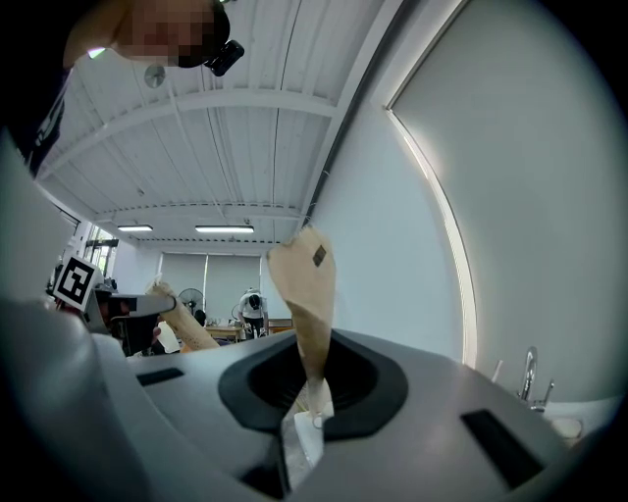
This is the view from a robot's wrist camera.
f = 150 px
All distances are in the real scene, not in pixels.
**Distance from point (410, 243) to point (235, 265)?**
4586 mm

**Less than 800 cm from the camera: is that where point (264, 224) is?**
yes

